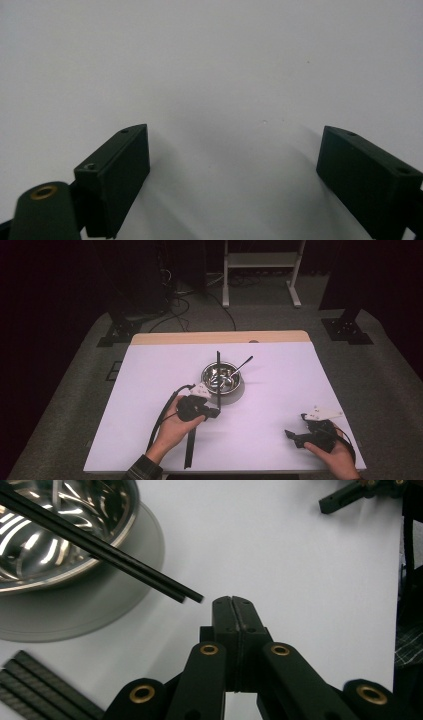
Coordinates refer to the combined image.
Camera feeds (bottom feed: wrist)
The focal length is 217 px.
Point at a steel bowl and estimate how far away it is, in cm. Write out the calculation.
Pixel: (60, 525)
Opposite edges: (91, 558), (101, 540)
Apparent size = sqrt((101 - 91)^2 + (558 - 540)^2) = 21 px
Actual size: about 1.2 cm
Depth = focal length * actual size / apparent size = 217 * 1.2 / 21 = 12.4 cm
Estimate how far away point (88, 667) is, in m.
0.14
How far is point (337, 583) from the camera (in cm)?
20.9
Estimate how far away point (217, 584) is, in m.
0.19
